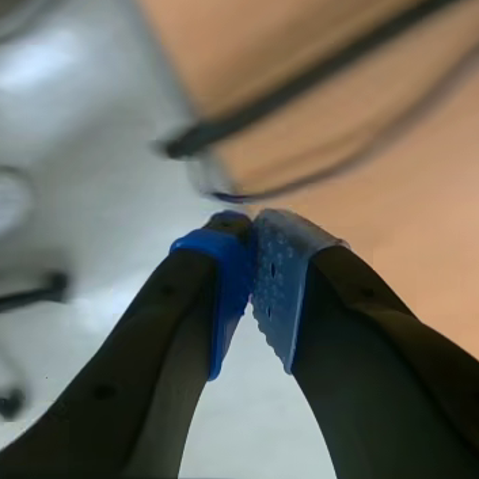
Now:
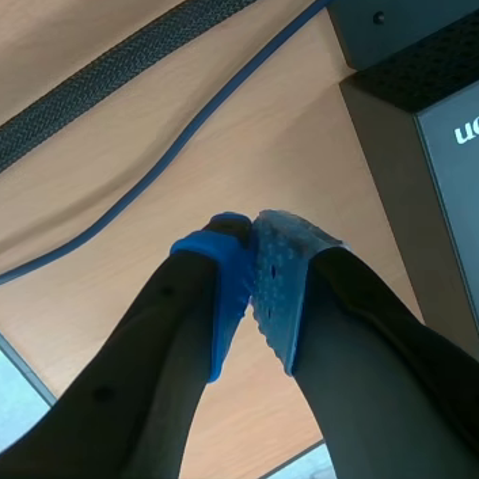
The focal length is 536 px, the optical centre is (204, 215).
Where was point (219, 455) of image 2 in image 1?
hidden
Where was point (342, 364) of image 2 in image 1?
on the gripper
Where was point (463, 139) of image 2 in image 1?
out of view
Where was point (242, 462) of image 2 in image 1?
hidden
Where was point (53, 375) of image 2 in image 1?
hidden
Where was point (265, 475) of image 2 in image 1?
hidden
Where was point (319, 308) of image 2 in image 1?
on the gripper
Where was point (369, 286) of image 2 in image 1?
on the gripper
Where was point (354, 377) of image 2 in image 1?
on the gripper
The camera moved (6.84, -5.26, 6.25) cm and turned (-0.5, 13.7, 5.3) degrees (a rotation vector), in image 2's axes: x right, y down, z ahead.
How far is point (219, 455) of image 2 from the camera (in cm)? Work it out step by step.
Match in image 1: hidden, so can't triangulate
Depth by eye ~ 37.3 cm
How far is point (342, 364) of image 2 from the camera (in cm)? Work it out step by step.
Match in image 1: it moves with the camera, so can't triangulate
Depth by eye ~ 9.2 cm
